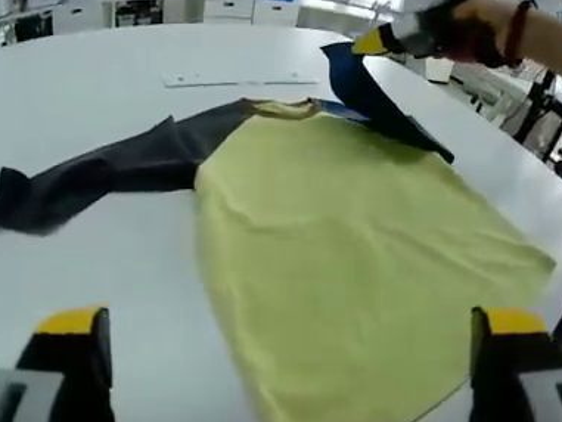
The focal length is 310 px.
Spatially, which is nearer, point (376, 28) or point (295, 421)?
point (295, 421)

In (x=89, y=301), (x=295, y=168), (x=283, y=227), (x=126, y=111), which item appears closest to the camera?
(x=89, y=301)

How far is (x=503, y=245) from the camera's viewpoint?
29.6cm

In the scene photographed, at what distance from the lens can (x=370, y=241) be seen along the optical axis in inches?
10.77

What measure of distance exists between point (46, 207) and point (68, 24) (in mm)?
2253

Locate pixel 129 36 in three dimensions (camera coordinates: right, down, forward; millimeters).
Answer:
(-457, -505, 735)

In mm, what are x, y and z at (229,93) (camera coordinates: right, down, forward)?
(-87, -193, 486)

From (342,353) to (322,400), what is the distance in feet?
0.122

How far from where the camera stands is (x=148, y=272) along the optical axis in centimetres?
21.6

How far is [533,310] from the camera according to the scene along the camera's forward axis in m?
0.228

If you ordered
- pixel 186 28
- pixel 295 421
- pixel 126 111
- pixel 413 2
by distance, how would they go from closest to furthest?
pixel 295 421 → pixel 126 111 → pixel 186 28 → pixel 413 2

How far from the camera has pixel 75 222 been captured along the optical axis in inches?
9.19

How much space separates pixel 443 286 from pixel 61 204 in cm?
35.3

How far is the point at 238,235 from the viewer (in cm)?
25.5

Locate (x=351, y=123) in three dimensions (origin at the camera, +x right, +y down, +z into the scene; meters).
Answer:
(0.106, -0.130, 0.445)

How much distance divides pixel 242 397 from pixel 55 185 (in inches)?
9.60

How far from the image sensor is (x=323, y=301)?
8.65 inches

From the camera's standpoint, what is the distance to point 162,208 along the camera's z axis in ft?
0.877

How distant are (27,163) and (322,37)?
1.020 m

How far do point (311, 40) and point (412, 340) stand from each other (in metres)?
0.976

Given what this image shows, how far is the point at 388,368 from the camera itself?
18.4 cm

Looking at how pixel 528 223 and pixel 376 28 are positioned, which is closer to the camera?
pixel 376 28
